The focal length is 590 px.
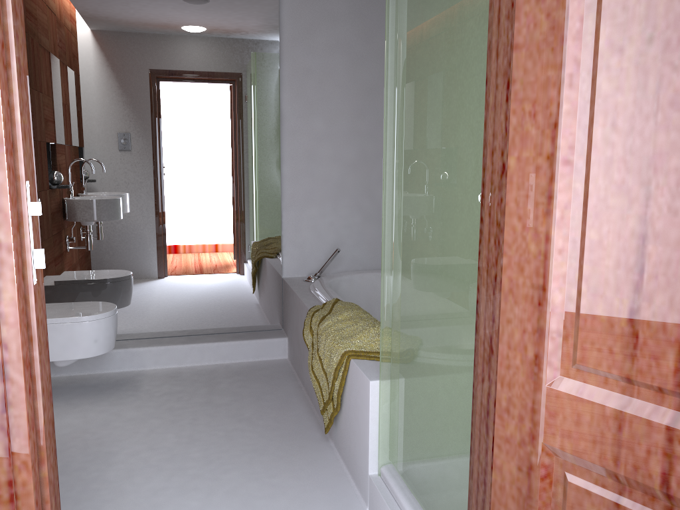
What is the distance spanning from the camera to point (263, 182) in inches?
136

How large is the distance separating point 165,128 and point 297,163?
30.4 inches

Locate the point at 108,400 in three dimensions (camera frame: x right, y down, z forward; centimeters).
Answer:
(-113, 71, 286)

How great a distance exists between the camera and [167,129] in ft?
10.7

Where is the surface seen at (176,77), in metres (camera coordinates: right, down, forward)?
(-0.90, -0.98, 3.25)

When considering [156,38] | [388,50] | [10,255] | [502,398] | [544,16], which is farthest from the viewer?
[156,38]

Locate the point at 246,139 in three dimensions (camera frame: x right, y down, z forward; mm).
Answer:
(-538, -664, 3394)

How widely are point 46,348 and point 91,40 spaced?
2.75 meters

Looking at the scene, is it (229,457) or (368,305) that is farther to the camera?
(368,305)

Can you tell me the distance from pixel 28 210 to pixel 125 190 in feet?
8.66

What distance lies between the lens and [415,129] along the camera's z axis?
5.30 ft

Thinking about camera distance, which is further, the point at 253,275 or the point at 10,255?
the point at 253,275

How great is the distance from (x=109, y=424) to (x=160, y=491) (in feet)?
2.14

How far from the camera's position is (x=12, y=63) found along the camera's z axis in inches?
28.7

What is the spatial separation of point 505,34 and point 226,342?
9.08 ft

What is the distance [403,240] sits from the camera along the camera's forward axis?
1.73 meters

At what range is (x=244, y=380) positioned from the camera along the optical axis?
314 centimetres

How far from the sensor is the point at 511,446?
36.4 inches

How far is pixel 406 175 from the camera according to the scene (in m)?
1.70

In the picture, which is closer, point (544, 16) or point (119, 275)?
point (544, 16)

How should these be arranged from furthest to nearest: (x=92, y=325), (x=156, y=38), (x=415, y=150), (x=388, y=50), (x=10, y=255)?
(x=156, y=38), (x=92, y=325), (x=388, y=50), (x=415, y=150), (x=10, y=255)

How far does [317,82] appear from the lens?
347 cm

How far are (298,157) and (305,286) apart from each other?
0.78 m
